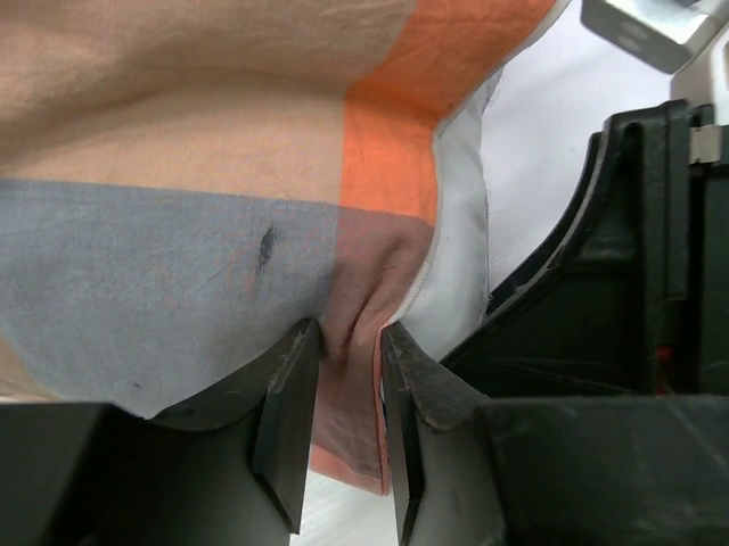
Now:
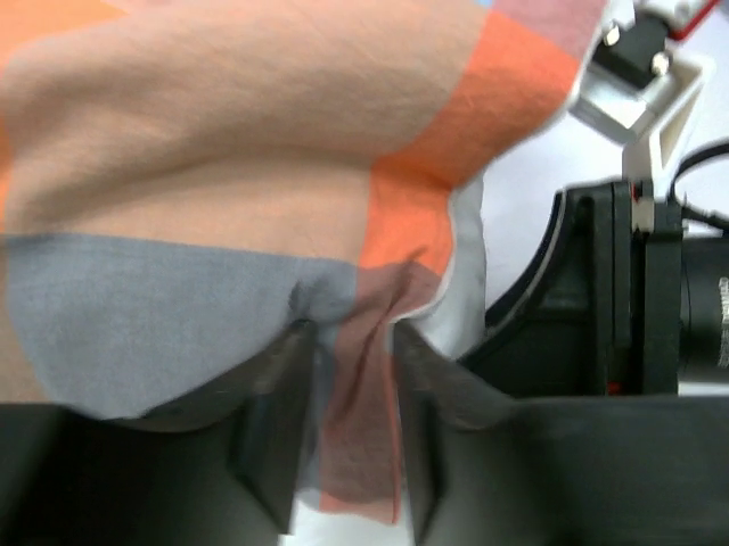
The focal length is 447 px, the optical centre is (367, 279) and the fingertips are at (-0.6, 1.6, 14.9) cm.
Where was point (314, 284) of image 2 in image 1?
[288, 230]
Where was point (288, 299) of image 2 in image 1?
[260, 246]
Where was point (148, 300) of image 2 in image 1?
[105, 250]
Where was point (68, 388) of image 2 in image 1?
[36, 347]
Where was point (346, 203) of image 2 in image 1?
[318, 137]
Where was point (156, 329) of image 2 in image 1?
[117, 281]
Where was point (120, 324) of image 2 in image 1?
[78, 277]
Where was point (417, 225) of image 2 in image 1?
[401, 162]
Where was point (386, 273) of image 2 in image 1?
[369, 217]
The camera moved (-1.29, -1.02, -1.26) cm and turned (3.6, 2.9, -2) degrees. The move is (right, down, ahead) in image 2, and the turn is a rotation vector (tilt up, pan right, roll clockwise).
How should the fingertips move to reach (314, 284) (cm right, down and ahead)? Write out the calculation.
In image 1: (288, 230)
Lens distortion: small
Corrected for the turn = (288, 230) rotated by (-3.6, -2.9, 2) degrees = (266, 255)
Shift in x = 266 - 314 = -48 px
Pixels from centre = 266 - 367 = -101 px
Depth = (focal length × move right - pixels from centre × move ahead) / shift = (447 × (-1.29) - (-101) × (-1.26)) / (-48) = (-576.63 - 127.26) / (-48) = -703.89 / (-48) = 14.7 cm
Right of the camera = (x - centre x) × depth / focal length = (314 - 367) × 14.7 / 447 = -1.7 cm
Down from the camera = (y - centre y) × depth / focal length = (284 - 279) × 14.7 / 447 = 0.2 cm
Offset = (right, down, depth) - fingertips = (-1.7, 0.2, 14.7) - (-0.6, 1.6, 14.9) = (-1.1, -1.4, -0.2) cm
Is that point where the fingertips would close? maybe
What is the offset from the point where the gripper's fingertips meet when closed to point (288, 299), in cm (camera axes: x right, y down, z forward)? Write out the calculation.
In image 1: (260, 246)
Lens distortion: small
Corrected for the turn = (260, 246) rotated by (-3.6, -2.9, 2) degrees = (237, 270)
Shift in x = 237 - 288 = -51 px
Pixels from centre = 237 - 367 = -130 px
Depth = (focal length × move right - pixels from centre × move ahead) / shift = (447 × (-1.29) - (-130) × (-1.26)) / (-51) = (-576.63 - 163.8) / (-51) = -740.43 / (-51) = 14.5 cm
Right of the camera = (x - centre x) × depth / focal length = (288 - 367) × 14.5 / 447 = -2.6 cm
Down from the camera = (y - centre y) × depth / focal length = (299 - 279) × 14.5 / 447 = 0.6 cm
Offset = (right, down, depth) - fingertips = (-2.6, 0.6, 14.5) - (-0.6, 1.6, 14.9) = (-2.0, -1.0, -0.4) cm
Is that point where the fingertips would close? yes
